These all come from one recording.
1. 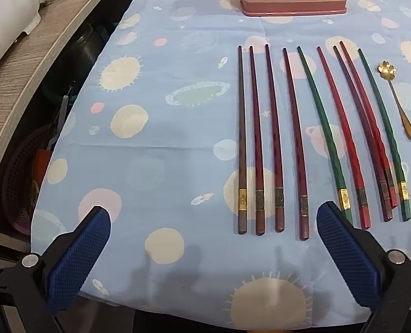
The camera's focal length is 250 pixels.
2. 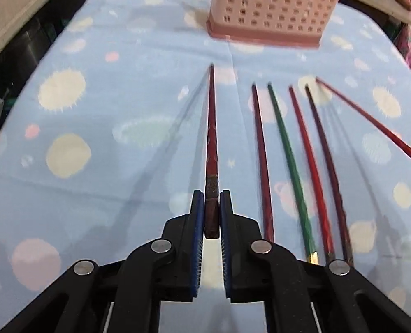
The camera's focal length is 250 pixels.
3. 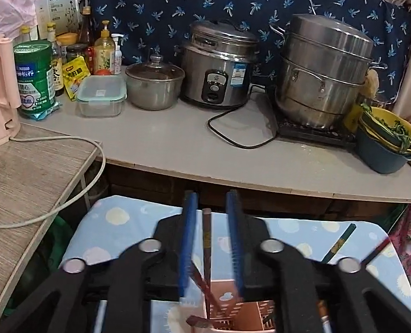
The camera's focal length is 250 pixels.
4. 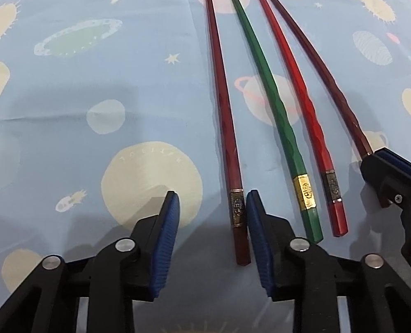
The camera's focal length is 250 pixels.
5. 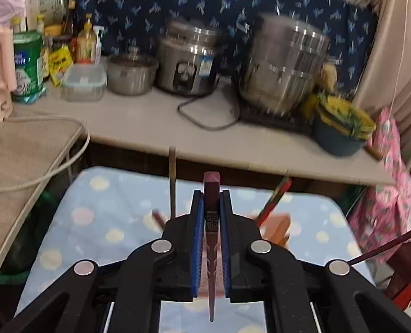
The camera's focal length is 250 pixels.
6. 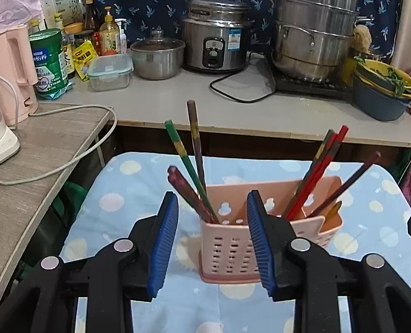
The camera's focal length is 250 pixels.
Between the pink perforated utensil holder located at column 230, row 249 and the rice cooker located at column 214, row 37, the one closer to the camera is the pink perforated utensil holder.
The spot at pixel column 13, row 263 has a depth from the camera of 272 mm.
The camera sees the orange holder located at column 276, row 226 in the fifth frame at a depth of 399 mm.
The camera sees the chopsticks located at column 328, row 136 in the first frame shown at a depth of 234 mm.
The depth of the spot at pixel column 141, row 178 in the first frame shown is 250 mm.
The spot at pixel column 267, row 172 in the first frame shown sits 233 mm from the camera.
